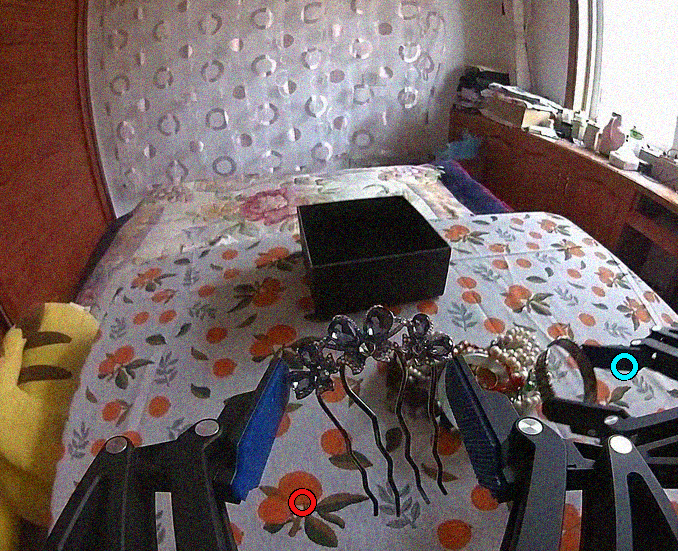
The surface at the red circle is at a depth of 0.165 meters.
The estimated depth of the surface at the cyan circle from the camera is 0.157 meters.
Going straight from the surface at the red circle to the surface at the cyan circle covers 0.235 meters.
